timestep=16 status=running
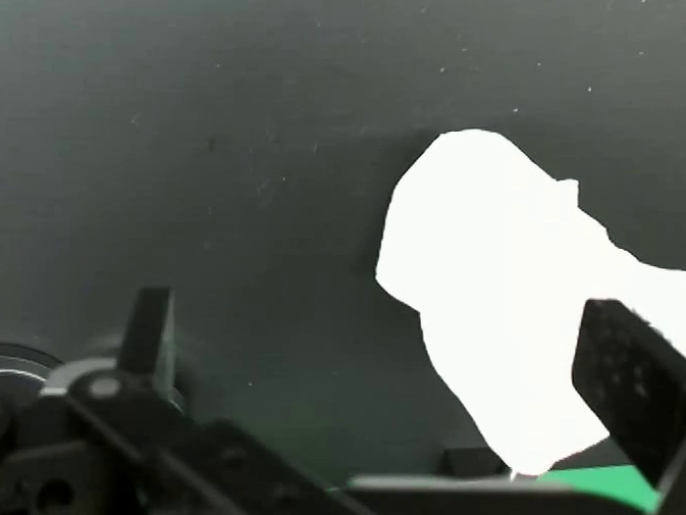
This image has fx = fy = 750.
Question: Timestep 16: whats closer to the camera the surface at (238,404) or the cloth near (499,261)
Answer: cloth near (499,261)

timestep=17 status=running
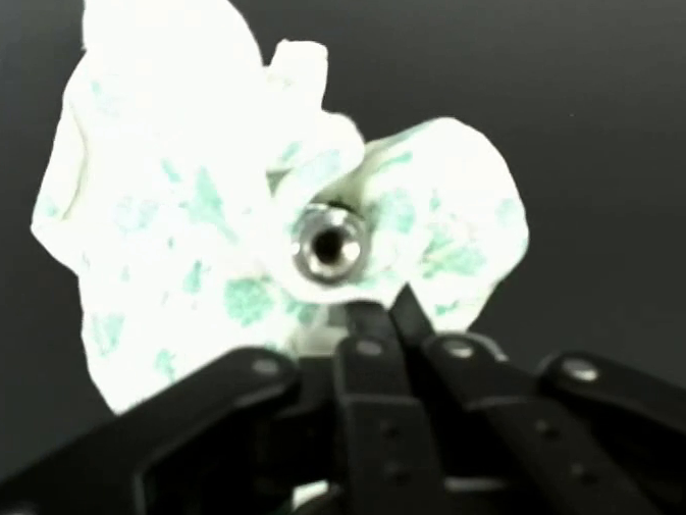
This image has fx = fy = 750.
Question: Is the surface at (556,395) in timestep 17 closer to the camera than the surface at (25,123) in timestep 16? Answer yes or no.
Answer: yes

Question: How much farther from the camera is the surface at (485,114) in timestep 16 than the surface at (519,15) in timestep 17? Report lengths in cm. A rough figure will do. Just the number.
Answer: 15

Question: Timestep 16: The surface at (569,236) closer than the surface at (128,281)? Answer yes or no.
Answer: yes

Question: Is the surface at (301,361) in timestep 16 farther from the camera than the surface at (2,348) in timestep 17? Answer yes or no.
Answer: yes

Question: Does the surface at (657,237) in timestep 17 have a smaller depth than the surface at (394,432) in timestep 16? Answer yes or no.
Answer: yes

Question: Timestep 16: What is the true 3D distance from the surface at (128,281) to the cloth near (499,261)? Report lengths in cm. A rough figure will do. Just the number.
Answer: 27

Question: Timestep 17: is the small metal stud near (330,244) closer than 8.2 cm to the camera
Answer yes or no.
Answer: no

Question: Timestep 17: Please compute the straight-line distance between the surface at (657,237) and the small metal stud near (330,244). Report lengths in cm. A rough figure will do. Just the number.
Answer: 29

